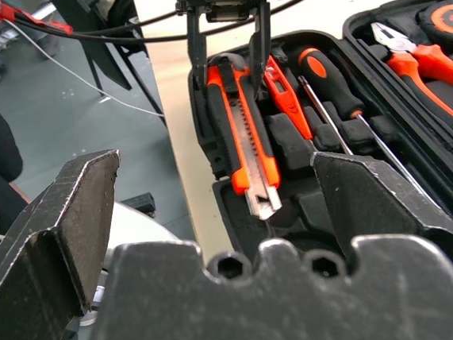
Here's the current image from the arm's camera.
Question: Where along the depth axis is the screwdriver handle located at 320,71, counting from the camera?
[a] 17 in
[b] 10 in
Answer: b

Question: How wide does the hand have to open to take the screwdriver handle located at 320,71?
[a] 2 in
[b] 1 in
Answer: b

